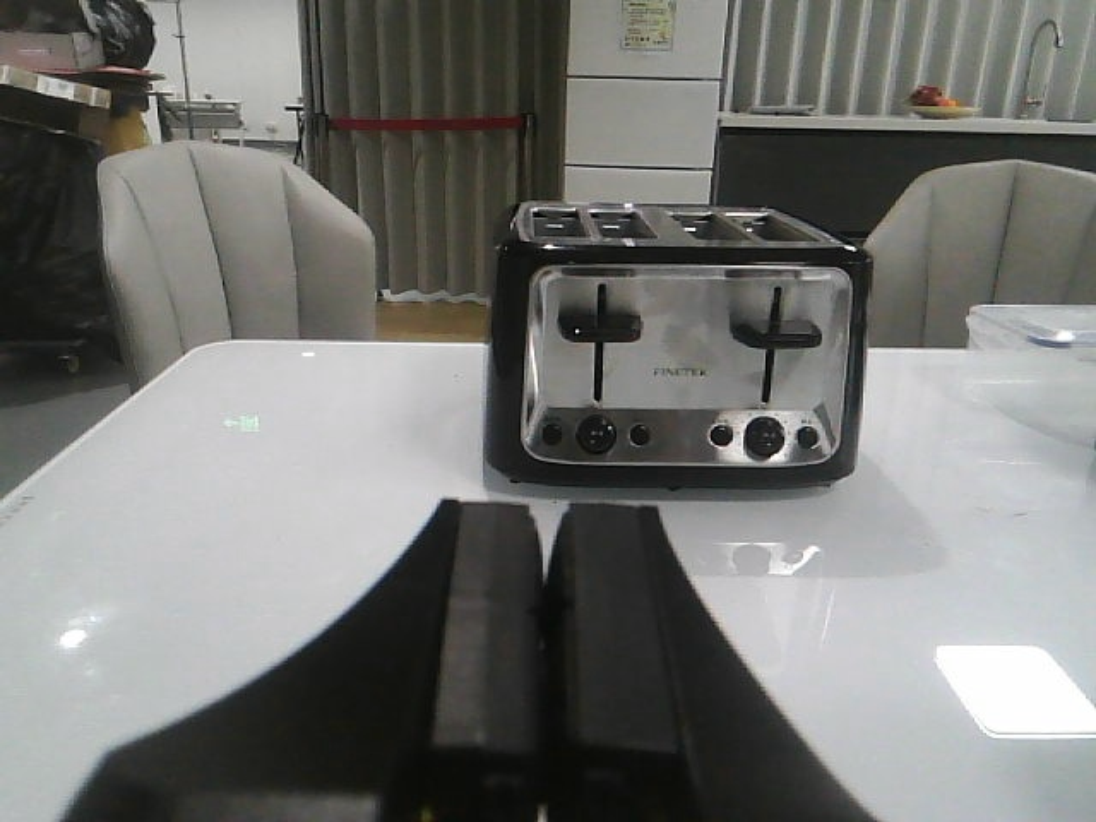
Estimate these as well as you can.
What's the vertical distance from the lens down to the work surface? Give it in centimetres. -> 26.6
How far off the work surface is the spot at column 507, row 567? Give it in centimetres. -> 21.2
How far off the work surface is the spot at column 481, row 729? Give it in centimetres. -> 21.3
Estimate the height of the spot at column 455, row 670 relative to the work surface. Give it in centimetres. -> 21.3
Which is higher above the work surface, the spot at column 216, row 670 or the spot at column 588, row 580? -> spot at column 588, row 580
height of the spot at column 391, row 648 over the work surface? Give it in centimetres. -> 21.5
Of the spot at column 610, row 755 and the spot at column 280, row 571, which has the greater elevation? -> spot at column 610, row 755
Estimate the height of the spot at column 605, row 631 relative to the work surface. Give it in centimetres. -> 21.3
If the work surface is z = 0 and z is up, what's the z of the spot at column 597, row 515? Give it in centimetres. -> 21.2
